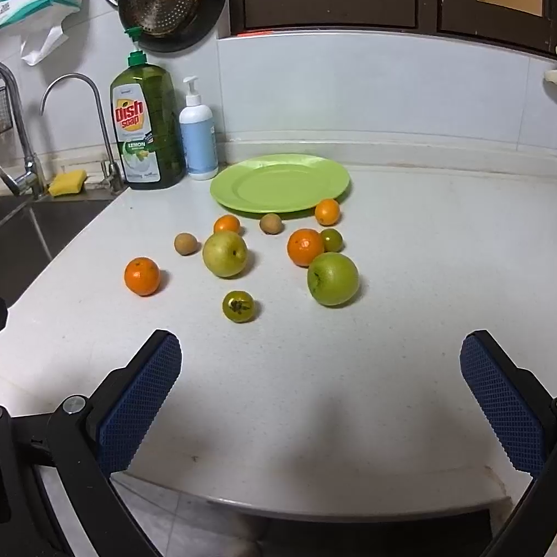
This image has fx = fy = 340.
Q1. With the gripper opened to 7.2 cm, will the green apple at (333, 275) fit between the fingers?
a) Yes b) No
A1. a

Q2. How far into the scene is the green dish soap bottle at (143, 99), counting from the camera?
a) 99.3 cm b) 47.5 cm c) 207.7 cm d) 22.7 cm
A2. b

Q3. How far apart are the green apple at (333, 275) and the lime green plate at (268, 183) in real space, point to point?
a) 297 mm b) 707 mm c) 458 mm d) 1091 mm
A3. a

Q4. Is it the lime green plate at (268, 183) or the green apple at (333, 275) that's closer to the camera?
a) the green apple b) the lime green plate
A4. a

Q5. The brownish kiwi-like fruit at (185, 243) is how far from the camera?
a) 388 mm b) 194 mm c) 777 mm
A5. a

